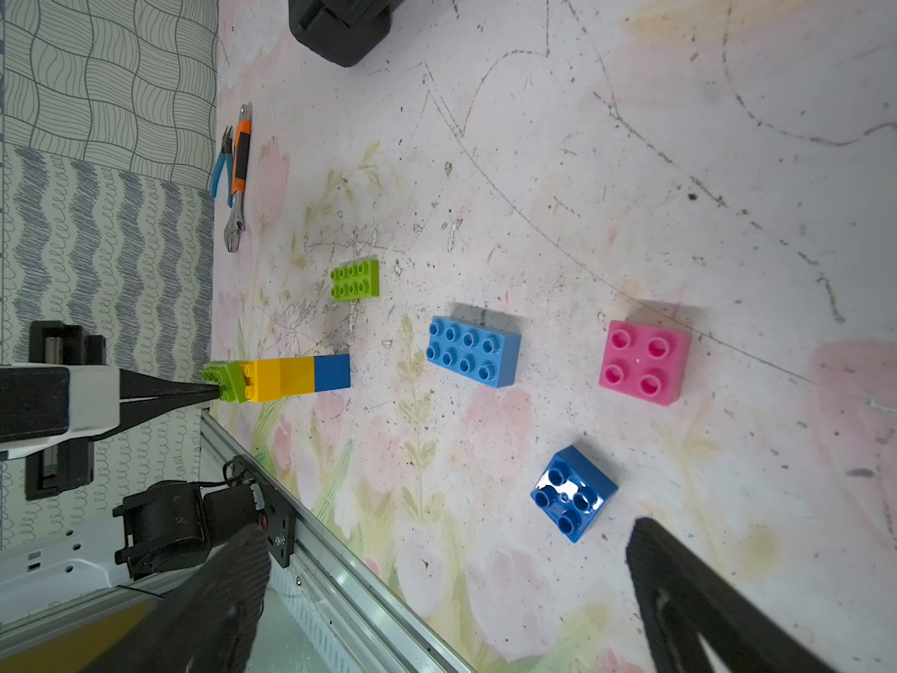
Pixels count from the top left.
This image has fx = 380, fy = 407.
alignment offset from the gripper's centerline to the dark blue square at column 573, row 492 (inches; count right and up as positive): 3, -3
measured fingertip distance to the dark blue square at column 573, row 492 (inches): 5
